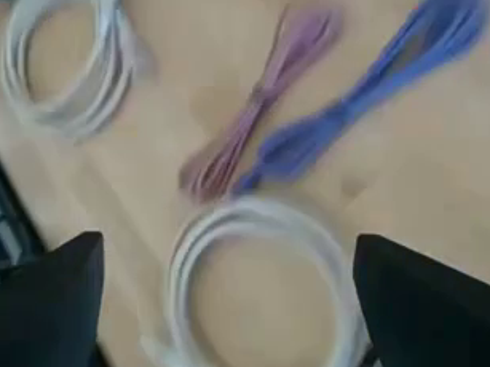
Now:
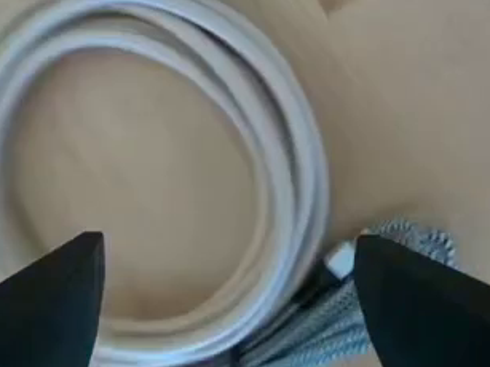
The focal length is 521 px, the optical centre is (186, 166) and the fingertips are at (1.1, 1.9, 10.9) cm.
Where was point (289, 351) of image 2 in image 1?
out of view
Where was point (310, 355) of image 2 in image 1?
out of view
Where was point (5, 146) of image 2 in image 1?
[189, 292]
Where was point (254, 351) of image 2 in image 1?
out of view
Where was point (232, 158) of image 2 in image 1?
[314, 284]
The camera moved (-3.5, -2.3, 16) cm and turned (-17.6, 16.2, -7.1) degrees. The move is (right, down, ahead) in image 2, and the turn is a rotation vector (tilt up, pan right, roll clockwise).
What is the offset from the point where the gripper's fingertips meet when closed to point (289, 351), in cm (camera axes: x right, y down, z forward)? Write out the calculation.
Match in image 1: out of view, so can't triangulate
Estimated depth ~ 17.5 cm
Right of the camera = (x - centre x) * depth / focal length = (289 - 186) * 17.5 / 521 = 3.5 cm
Down from the camera = (y - centre y) * depth / focal length = (351 - 166) * 17.5 / 521 = 6.2 cm
From the fingertips = (right, down, depth) - fingertips = (3.5, 6.2, 17.5) - (1.1, 1.9, 10.9) = (2.4, 4.3, 6.6) cm
Would closing now pinch that exact spot? no
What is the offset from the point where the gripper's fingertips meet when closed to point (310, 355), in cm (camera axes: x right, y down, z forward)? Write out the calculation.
Match in image 1: out of view, so can't triangulate
Estimated depth ~ 17.3 cm
Right of the camera = (x - centre x) * depth / focal length = (310 - 186) * 17.3 / 521 = 4.1 cm
Down from the camera = (y - centre y) * depth / focal length = (355 - 166) * 17.3 / 521 = 6.3 cm
From the fingertips = (right, down, depth) - fingertips = (4.1, 6.3, 17.3) - (1.1, 1.9, 10.9) = (3.0, 4.4, 6.4) cm
Would closing now pinch that exact spot? no
